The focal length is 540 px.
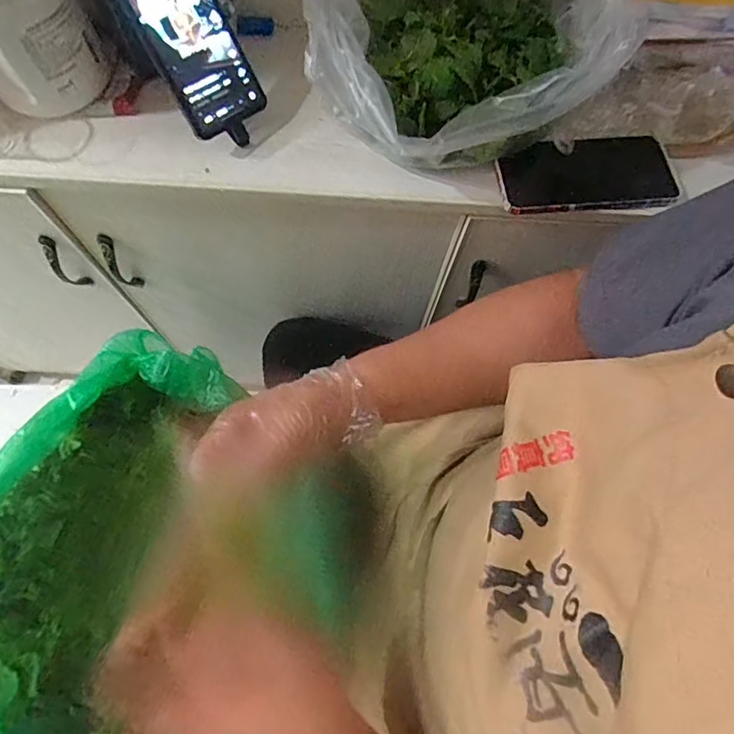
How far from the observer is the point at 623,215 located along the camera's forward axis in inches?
18.97

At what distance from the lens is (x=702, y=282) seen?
29.0 cm

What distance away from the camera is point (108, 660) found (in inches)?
19.91

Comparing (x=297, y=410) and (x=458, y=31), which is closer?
(x=297, y=410)

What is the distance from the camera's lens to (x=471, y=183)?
0.484 m

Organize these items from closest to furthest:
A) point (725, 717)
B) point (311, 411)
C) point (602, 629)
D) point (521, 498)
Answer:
point (725, 717)
point (602, 629)
point (521, 498)
point (311, 411)

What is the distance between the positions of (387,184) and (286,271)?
20.6 cm

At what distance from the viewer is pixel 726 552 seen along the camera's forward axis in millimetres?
210

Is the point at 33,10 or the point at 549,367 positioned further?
the point at 33,10

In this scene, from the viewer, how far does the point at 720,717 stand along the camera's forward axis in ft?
0.673

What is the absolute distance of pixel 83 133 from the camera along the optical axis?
1.579 feet

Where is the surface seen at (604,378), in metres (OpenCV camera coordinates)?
(0.133, 0.003, 0.308)

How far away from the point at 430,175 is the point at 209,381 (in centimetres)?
30.8

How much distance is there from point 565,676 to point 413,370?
0.217 m

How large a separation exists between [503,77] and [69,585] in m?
0.615

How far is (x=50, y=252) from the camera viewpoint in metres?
0.587

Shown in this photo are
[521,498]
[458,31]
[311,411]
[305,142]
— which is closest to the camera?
[521,498]

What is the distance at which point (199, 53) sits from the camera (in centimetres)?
43.3

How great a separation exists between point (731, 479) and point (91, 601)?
55.2 cm

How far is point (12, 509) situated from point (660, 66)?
0.759 metres

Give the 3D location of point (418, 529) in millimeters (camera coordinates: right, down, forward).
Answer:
(44, 134, 483)

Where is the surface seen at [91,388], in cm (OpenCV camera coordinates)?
(-28.8, 1.7, 56.7)

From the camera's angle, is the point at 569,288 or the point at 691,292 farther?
the point at 569,288
